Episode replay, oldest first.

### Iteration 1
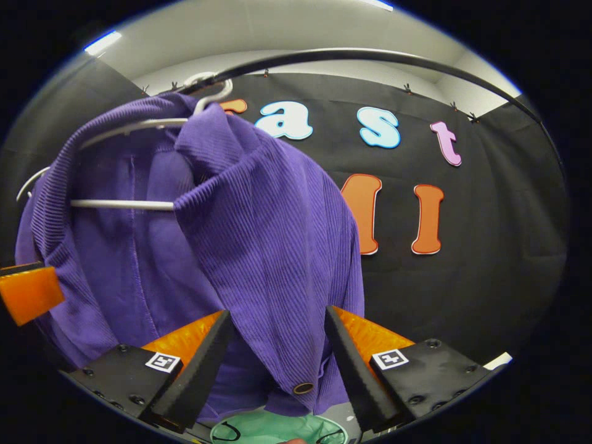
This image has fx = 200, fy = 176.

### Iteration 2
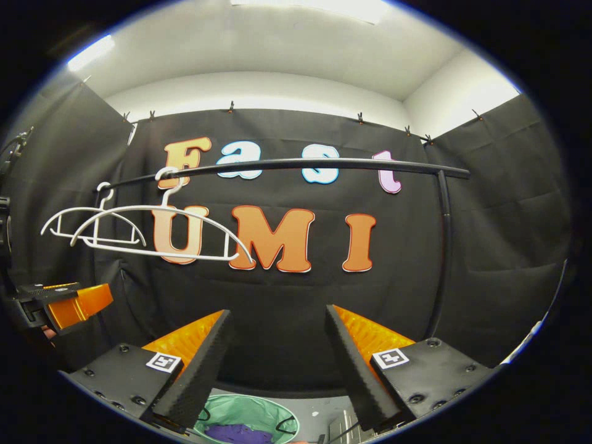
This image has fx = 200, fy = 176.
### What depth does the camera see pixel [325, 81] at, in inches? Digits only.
63.4

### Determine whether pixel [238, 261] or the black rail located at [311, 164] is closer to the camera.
black rail located at [311, 164]

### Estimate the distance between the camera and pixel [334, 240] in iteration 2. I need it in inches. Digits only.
36.3

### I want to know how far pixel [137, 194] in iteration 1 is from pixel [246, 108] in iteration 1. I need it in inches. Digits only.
32.2

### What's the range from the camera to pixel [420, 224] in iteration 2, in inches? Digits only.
40.4

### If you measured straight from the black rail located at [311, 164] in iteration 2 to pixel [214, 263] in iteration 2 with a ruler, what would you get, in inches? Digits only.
28.6

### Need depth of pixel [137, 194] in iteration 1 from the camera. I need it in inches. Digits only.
5.9

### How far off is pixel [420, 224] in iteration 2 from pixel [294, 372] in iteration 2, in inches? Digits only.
46.2

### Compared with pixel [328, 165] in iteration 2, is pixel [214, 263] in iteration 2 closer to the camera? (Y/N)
N

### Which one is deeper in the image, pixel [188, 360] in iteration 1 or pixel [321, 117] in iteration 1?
pixel [321, 117] in iteration 1

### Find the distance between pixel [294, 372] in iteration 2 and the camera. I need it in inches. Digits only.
29.3

